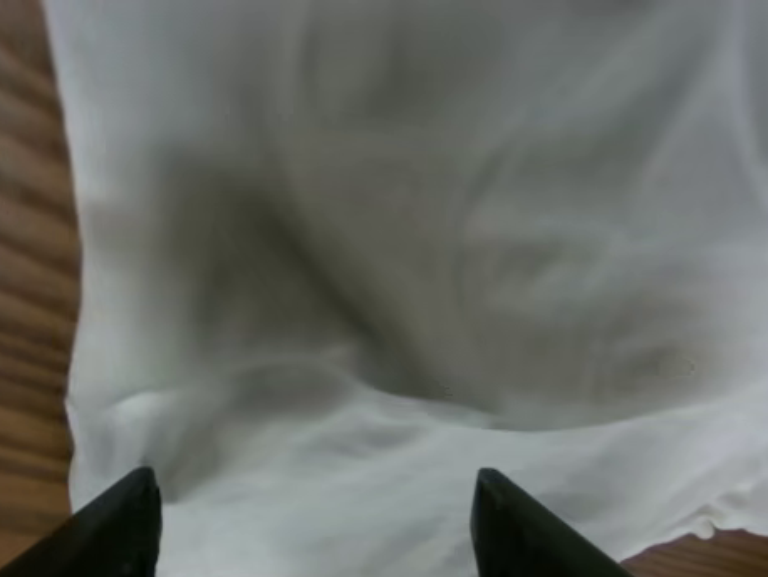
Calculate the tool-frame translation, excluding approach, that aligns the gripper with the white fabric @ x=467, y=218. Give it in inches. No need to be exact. right by 1 inch, then up by 2 inches
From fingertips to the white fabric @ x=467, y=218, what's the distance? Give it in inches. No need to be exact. ~2 inches
